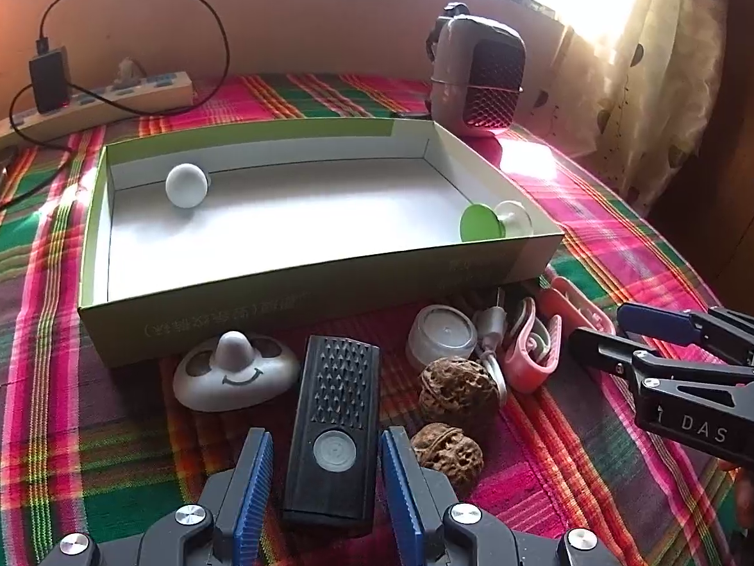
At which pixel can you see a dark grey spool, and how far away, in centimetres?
No dark grey spool in view
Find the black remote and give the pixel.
(335,434)
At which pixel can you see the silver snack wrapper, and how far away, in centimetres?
Not in frame
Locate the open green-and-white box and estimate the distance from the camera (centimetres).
(222,312), 14.2 cm
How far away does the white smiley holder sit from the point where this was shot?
12.5 cm
